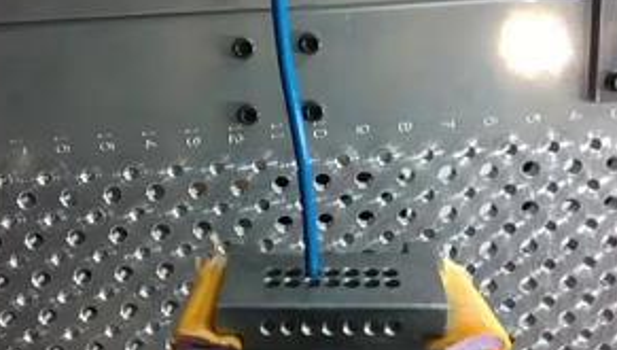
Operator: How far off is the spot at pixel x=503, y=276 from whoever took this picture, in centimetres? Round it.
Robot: 32 cm
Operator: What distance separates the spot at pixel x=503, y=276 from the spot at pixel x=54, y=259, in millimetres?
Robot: 222 mm
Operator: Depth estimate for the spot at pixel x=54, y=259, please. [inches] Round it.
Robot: 12 in
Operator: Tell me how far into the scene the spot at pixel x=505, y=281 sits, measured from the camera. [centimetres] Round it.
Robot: 32 cm
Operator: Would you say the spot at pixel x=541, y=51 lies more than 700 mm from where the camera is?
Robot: no
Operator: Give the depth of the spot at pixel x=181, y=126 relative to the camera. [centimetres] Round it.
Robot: 30 cm
